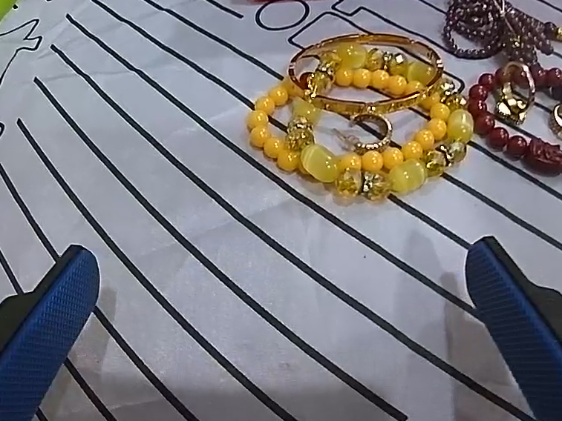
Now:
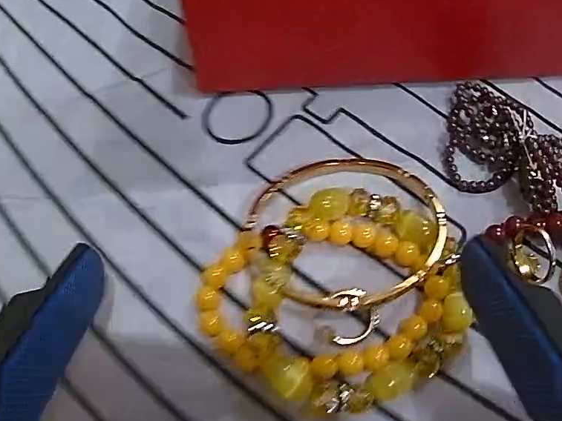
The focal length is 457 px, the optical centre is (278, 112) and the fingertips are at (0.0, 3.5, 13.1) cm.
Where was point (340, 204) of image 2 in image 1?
[360, 54]
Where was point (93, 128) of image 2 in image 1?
[168, 27]
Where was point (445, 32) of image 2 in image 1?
out of view
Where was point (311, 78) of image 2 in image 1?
out of view
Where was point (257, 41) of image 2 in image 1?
out of view
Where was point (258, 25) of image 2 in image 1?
out of view
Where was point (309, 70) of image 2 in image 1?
out of view
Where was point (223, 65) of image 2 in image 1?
out of view
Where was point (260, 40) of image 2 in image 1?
out of view
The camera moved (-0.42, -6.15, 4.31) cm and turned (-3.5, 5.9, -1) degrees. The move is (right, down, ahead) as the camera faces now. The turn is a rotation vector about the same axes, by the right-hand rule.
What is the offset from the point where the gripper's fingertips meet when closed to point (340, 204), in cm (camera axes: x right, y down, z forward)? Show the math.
Same point in image 1: (360, 54)
Lens distortion: small
With the camera's turn undone = (360, 54) rotated by (3.5, -5.9, 1) degrees = (314, 27)
Shift in y = 27 - 204 = -177 px
Pixels from centre = 27 - 112 = -85 px
Depth = (focal length * move down - pixels from centre * move ahead) / shift = (457 * (-6.15) - (-85) * 4.31) / (-177) = (-2810.55 - (-366.35)) / (-177) = -2444.2 / (-177) = 13.8 cm
Right of the camera = (x - centre x) * depth / focal length = (340 - 278) * 13.8 / 457 = 1.9 cm
Down from the camera = (y - centre y) * depth / focal length = (204 - 112) * 13.8 / 457 = 2.8 cm
From the fingertips = (right, down, depth) - fingertips = (1.9, 2.8, 13.8) - (0.0, 3.5, 13.1) = (1.9, -0.7, 0.7) cm
Would the fingertips close on that exact spot? maybe
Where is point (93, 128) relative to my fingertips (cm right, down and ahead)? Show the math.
Same point in image 1: (168, 27)
Lens distortion: small
With the camera's turn undone = (168, 27) rotated by (3.5, -5.9, 1) degrees = (117, -8)
Shift in y = -8 - 128 = -136 px
Pixels from centre = -8 - 112 = -120 px
Depth = (focal length * move down - pixels from centre * move ahead) / shift = (457 * (-6.15) - (-120) * 4.31) / (-136) = (-2810.55 - (-517.2)) / (-136) = -2293.35 / (-136) = 16.9 cm
Right of the camera ~ -7.2 cm
Down from the camera ~ 0.6 cm
From the fingertips = (right, down, depth) - fingertips = (-7.2, 0.6, 16.9) - (0.0, 3.5, 13.1) = (-7.2, -2.9, 3.8) cm
Would the fingertips close on that exact spot? no
